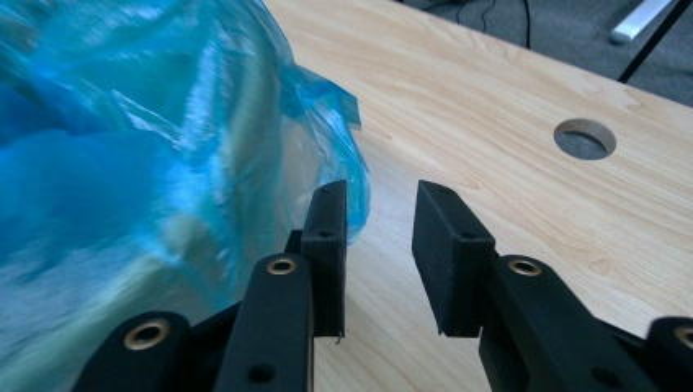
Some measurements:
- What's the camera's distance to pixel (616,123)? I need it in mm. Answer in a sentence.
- The distance between the lens and pixel (616,123) is 322mm.
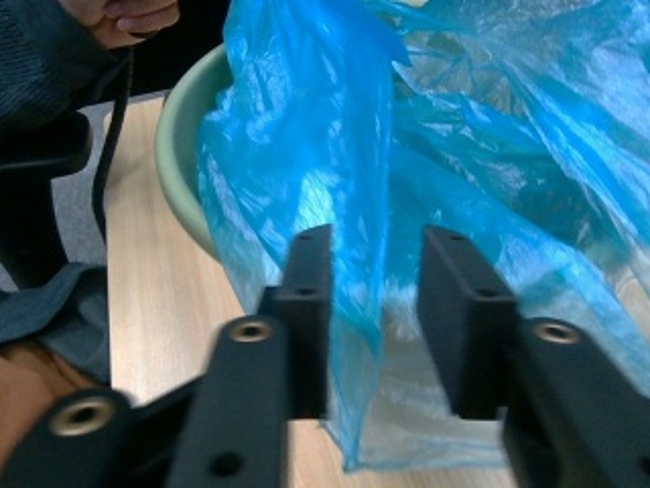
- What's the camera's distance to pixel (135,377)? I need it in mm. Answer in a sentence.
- The distance between the lens and pixel (135,377) is 332mm.
